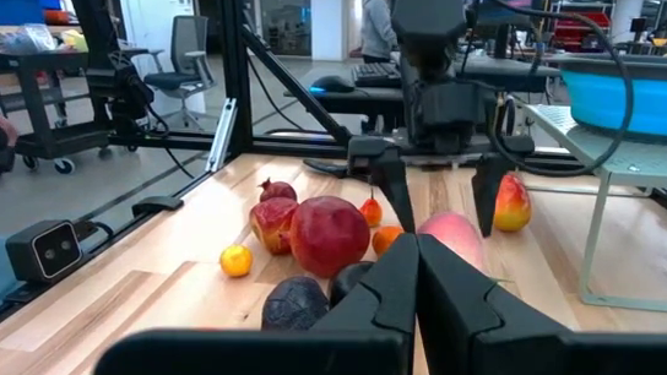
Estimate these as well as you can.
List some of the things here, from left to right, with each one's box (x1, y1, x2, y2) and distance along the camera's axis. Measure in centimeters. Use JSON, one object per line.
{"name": "black camera", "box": [6, 221, 82, 283], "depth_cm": 36.7}
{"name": "office chair", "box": [143, 16, 216, 130], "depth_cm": 356.0}
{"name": "small orange fruit", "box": [219, 245, 253, 277], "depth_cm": 39.3}
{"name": "dark avocado", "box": [261, 277, 329, 331], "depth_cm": 28.8}

